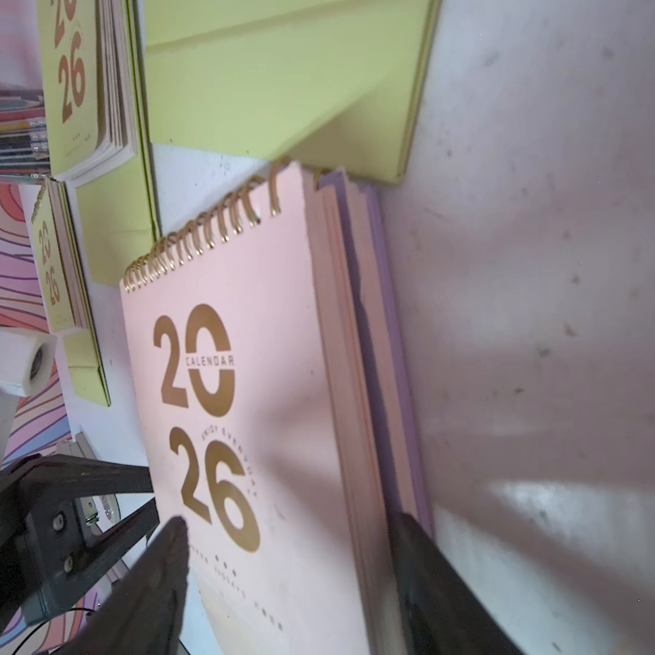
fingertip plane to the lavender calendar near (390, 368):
20 millimetres
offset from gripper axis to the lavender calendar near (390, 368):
25 millimetres to the right, 35 millimetres up
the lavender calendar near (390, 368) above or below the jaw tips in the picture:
above
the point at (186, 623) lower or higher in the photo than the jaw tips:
lower
